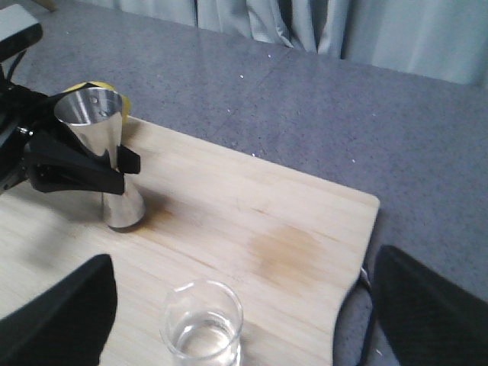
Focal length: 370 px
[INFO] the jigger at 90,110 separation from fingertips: 22cm
